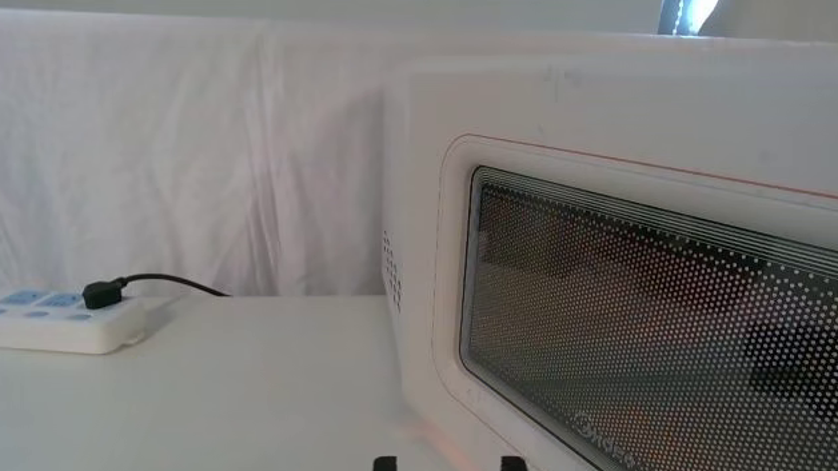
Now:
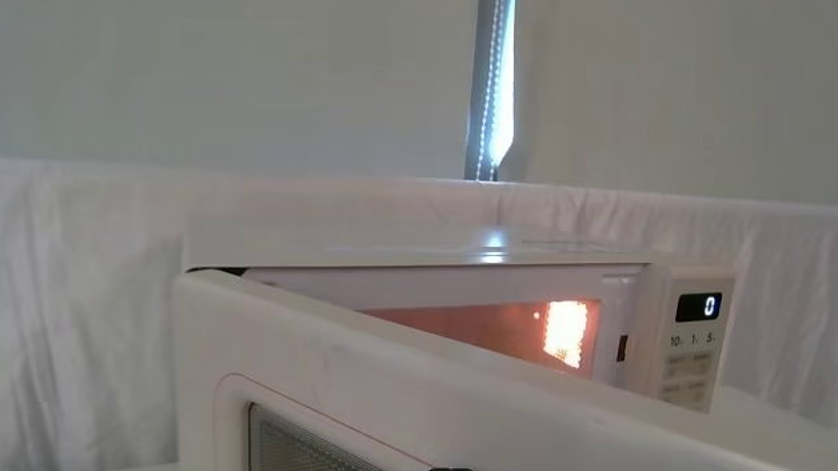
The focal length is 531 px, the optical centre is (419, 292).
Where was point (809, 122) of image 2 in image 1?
out of view
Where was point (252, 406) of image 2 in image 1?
[476, 170]
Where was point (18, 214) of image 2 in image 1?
[250, 66]
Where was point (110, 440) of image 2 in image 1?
[316, 276]
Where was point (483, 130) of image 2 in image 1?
out of view
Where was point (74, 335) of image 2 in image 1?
[291, 179]
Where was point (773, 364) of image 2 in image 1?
out of view
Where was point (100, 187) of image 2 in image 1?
[314, 41]
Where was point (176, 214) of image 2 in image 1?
[376, 67]
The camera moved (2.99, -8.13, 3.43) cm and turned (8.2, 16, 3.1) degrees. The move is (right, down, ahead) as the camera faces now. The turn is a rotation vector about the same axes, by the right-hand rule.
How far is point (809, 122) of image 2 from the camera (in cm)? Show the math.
Match in image 1: out of view, so can't triangulate
Estimated depth: about 111.4 cm
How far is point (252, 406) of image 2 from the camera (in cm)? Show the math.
Match in image 1: (476, 170)
Lens distortion: small
Corrected for the turn = (476, 170) rotated by (-8.2, -16, -3.1) degrees = (322, 249)
Disparity in y = 249 - 406 = -157 px
Pixels from centre = 249 - 292 = -43 px
Depth = (focal length * move down - pixels from centre * move ahead) / disparity = (531 * (-8.13) - (-43) * 3.43) / (-157) = (-4317.03 - (-147.49)) / (-157) = -4169.54 / (-157) = 26.6 cm
